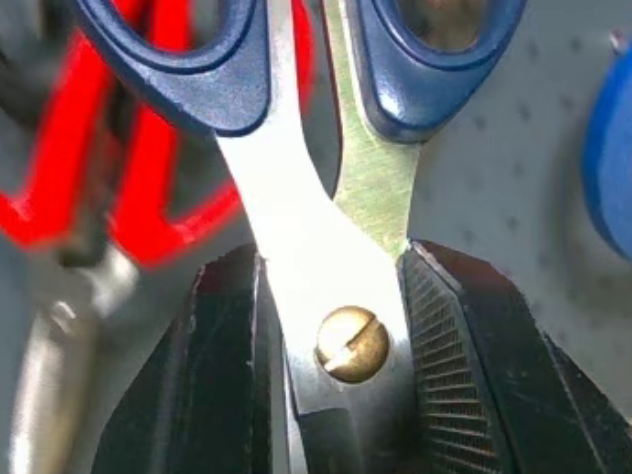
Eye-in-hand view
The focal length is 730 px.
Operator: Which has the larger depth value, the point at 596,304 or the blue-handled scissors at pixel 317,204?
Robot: the point at 596,304
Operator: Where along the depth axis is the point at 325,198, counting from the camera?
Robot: 9.5 centimeters
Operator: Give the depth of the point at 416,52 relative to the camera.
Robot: 9.7 centimeters
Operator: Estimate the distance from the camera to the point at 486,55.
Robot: 10.2 centimeters
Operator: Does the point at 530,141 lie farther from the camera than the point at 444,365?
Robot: yes
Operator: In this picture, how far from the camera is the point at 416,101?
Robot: 9.5 centimeters
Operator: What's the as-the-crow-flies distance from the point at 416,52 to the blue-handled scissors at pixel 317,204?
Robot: 2.4 centimeters
